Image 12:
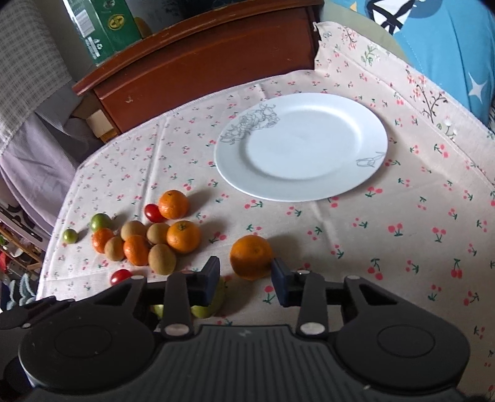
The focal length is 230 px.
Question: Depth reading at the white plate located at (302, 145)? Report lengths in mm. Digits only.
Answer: 257

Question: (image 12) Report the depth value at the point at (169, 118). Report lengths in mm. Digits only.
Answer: 412

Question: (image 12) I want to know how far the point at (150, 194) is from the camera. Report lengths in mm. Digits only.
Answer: 288

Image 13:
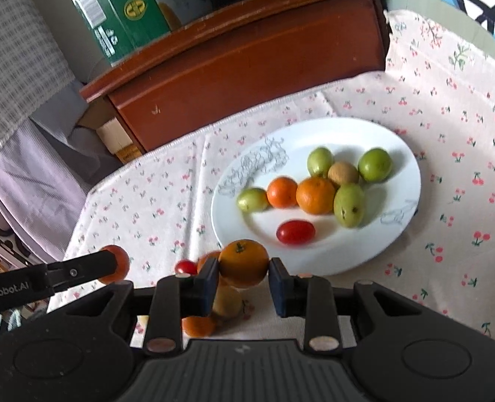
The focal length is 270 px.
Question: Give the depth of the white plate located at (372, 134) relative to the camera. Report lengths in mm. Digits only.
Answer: 270

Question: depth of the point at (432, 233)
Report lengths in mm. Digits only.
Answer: 185

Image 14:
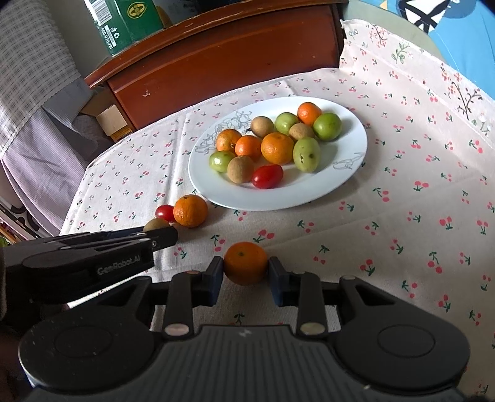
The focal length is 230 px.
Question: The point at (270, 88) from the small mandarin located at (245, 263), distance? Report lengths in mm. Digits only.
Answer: 341

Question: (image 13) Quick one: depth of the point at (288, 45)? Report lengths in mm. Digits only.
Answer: 347

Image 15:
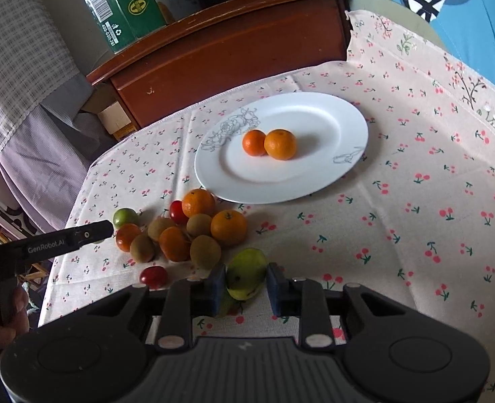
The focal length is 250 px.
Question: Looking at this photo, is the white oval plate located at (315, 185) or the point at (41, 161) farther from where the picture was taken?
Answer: point at (41, 161)

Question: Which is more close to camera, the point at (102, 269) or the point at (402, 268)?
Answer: point at (402, 268)

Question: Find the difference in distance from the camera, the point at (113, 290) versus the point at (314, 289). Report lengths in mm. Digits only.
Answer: 143

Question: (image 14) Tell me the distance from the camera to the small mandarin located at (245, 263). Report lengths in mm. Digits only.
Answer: 135

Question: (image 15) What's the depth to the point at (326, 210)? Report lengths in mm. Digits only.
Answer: 210

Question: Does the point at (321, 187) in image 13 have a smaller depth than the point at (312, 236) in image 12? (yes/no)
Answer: No.

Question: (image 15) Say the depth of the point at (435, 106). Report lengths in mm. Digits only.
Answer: 225

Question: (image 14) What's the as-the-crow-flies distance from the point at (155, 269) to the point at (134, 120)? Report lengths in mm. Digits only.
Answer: 342

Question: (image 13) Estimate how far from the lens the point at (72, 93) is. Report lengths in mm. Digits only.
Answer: 570

